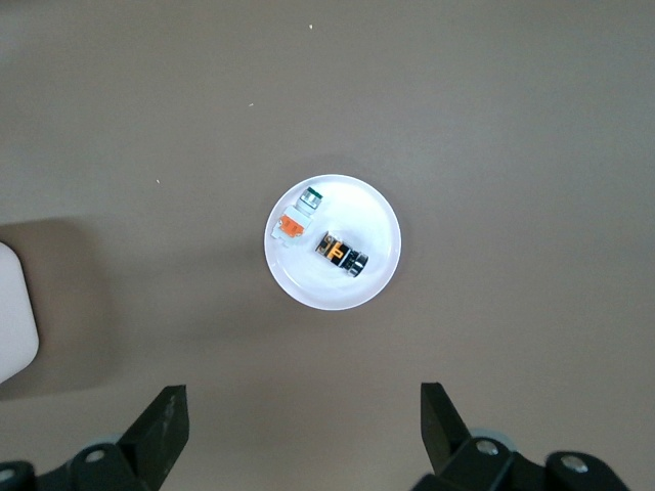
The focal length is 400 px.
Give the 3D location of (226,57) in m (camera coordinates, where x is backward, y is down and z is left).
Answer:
(-0.528, -0.254, 0.138)

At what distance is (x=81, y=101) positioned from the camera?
54.0 centimetres

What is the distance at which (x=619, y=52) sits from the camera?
0.512m

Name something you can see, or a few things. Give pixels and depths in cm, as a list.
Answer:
- white box (12, 307): 53.1 cm
- pale pink plate (328, 288): 55.7 cm
- orange switch (341, 254): 51.9 cm

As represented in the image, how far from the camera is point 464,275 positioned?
1.813 ft

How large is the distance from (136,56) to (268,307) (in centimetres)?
38.7

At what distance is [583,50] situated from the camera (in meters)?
0.514

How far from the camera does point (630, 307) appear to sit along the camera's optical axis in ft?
1.804

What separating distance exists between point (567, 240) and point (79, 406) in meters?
0.749

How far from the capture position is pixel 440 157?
0.535m

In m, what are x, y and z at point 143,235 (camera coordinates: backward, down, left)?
(-0.559, -0.016, 0.264)

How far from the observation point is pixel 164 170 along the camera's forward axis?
548 mm

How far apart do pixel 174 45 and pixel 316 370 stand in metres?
0.491

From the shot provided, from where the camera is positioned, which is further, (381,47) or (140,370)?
(140,370)

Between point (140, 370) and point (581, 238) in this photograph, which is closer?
point (581, 238)

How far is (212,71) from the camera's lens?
0.530 m

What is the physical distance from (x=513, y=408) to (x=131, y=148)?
657 mm
